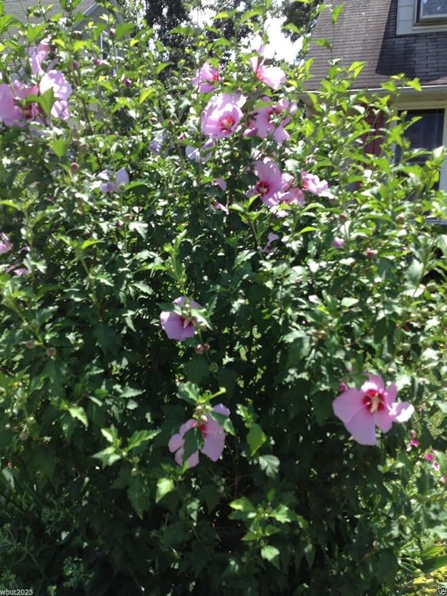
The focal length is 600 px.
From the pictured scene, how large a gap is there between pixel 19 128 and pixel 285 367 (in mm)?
1073

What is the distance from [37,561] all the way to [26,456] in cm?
82

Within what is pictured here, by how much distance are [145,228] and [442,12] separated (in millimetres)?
10439

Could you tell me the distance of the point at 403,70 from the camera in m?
10.1

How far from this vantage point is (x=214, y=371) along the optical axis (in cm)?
170

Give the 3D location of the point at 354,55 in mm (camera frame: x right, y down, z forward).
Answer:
(2322, -4295, 10633)

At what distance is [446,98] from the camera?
9930mm

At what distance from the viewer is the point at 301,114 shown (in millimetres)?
2311

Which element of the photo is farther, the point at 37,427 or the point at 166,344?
the point at 166,344

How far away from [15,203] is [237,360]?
0.83m

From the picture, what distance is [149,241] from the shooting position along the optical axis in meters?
1.96

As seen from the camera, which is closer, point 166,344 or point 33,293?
point 33,293

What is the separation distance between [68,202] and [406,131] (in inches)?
374

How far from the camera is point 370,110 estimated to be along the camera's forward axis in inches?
98.7

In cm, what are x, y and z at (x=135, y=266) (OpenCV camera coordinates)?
(-27, -10, 186)

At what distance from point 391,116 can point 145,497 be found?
1.53 m

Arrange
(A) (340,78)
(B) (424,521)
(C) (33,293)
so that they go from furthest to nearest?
1. (A) (340,78)
2. (B) (424,521)
3. (C) (33,293)

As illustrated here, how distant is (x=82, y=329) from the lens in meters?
1.85

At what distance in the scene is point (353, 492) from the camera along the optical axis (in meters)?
1.82

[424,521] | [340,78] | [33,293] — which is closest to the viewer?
[33,293]

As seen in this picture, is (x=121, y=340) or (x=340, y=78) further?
(x=340, y=78)

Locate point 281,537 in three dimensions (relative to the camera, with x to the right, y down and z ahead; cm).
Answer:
(17, 69, 173)

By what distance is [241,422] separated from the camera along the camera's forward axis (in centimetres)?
190
